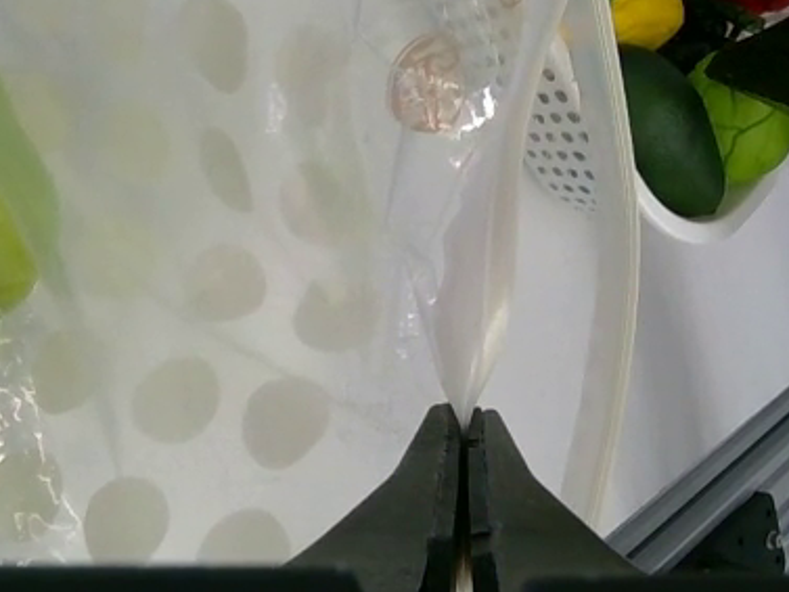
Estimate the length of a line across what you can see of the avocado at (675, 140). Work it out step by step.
Actual size ≈ 7.7 cm
Edge pixels: (664, 59), (687, 217)
Size in the image = √((687 − 664)² + (217 − 59)²) = 160 px
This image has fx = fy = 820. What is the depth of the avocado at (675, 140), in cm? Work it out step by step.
Distance from the camera = focal length × actual size ÷ size in the image = 820 × 7.7 ÷ 160 = 39.5 cm
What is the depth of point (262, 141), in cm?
34.1
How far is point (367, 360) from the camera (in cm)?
33.5
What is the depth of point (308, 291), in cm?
34.1
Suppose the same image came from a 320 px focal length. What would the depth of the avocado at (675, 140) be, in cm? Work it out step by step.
Distance from the camera = focal length × actual size ÷ size in the image = 320 × 7.7 ÷ 160 = 15.4 cm
